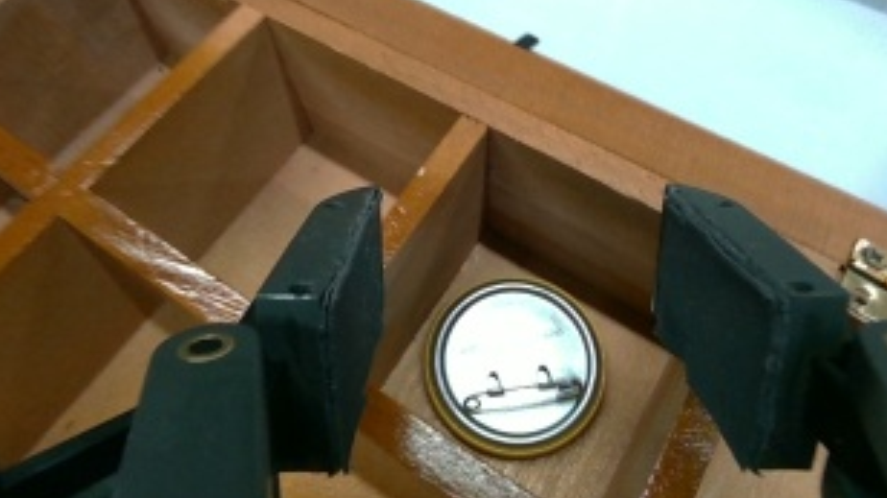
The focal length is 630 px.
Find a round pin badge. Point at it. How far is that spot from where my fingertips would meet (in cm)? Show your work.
Where the fingertips would meet: pixel (517, 240), depth ≈ 11.2 cm
Round pin badge: pixel (514, 367), depth ≈ 14.7 cm
Forward = object depth - fingertip depth = 14.7 - 11.2 = 3.5 cm
Right of the fingertips ≈ 0.2 cm
Down from the fingertips ≈ 3.2 cm
Distance = sqrt(forward^2 + right^2 + down^2) = sqrt(3.5^2 + 0.2^2 + 3.2^2) = 4.7 cm
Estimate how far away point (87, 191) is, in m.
0.13
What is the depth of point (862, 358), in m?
0.06
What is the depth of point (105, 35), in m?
0.19
